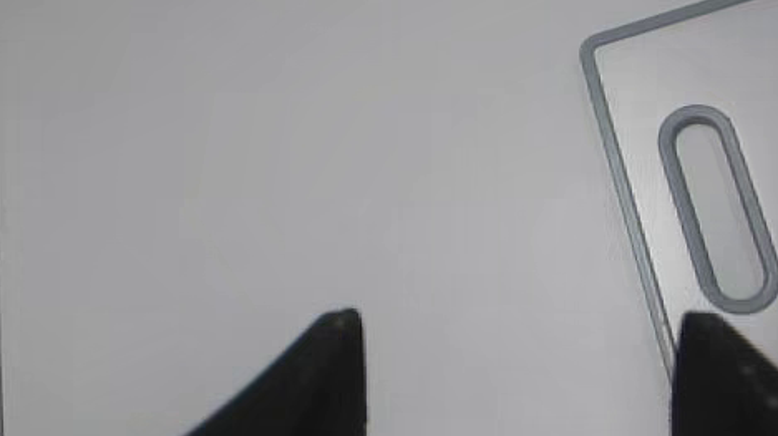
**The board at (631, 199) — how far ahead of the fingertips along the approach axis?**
299 millimetres.

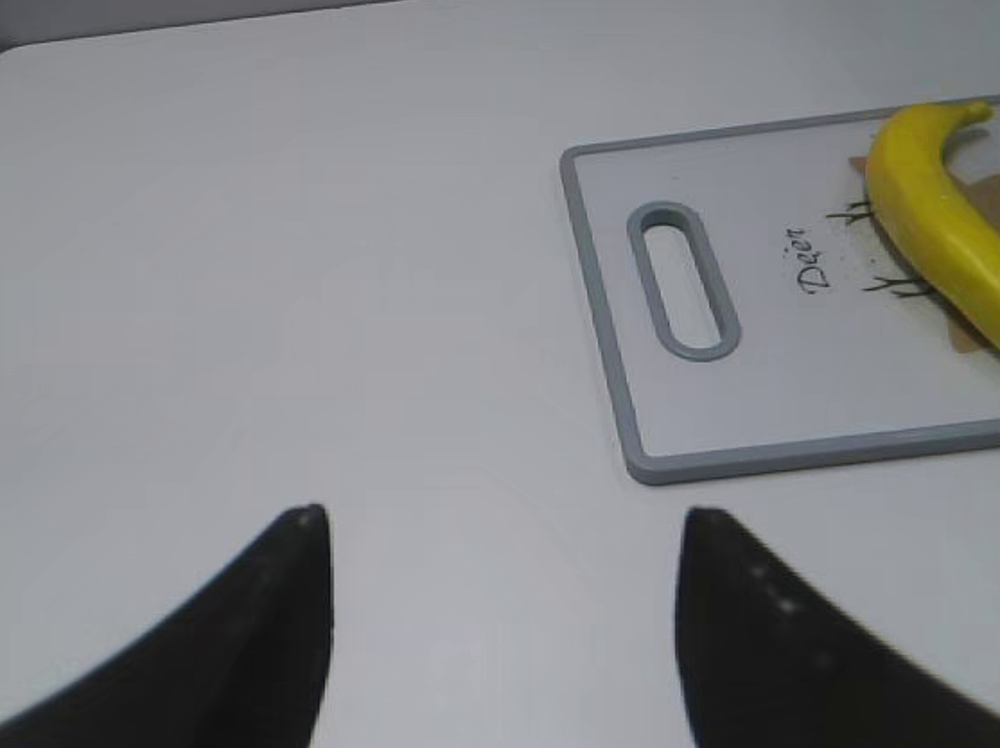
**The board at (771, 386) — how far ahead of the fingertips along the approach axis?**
271 millimetres.

